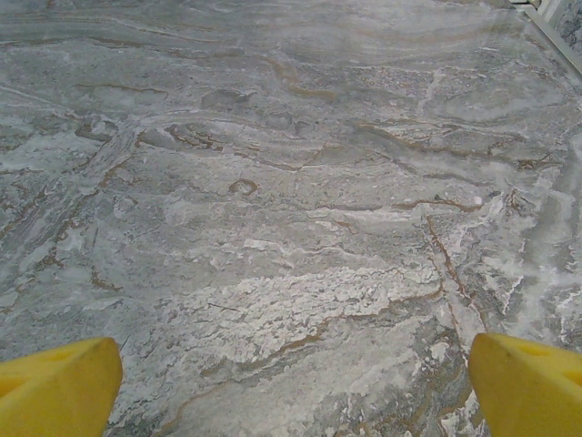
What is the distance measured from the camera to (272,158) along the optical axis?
20.4 cm

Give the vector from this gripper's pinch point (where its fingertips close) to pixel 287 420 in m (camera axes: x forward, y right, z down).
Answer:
(0.035, -0.003, 0.038)

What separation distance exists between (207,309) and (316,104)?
0.490 feet

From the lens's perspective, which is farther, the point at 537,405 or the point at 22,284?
the point at 22,284

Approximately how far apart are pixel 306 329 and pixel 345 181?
0.084 meters

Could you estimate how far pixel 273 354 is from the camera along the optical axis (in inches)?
5.58

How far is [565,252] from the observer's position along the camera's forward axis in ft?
0.555

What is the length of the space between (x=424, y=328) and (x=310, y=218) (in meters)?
0.072

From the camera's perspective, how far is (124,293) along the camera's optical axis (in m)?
0.156

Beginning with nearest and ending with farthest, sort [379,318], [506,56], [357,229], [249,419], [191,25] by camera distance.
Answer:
[249,419], [379,318], [357,229], [506,56], [191,25]

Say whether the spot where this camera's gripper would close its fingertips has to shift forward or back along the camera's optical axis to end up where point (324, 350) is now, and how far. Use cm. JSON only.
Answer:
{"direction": "forward", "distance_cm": 4.9}

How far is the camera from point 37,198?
0.187 meters

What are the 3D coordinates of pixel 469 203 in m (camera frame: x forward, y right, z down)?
(0.186, 0.093, -0.008)

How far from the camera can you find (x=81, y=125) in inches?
8.66

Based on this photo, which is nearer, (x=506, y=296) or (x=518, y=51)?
(x=506, y=296)

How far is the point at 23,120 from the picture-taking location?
0.222 meters

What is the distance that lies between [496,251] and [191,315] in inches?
5.68

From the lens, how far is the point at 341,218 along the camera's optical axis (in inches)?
7.09

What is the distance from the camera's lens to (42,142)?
211mm

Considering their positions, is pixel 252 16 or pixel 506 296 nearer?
pixel 506 296

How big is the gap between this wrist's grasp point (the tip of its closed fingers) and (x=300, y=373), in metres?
0.051

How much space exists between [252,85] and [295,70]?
0.035 meters

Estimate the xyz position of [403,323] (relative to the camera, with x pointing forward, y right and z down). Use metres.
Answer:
(0.149, 0.047, 0.044)

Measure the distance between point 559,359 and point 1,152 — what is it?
0.889ft

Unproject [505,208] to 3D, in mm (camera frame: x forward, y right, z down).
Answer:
(185, 112, -6)

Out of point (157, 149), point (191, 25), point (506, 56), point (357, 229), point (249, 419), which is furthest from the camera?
point (191, 25)

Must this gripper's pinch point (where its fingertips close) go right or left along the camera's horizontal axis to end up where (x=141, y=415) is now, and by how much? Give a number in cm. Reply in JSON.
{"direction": "left", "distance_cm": 5.6}
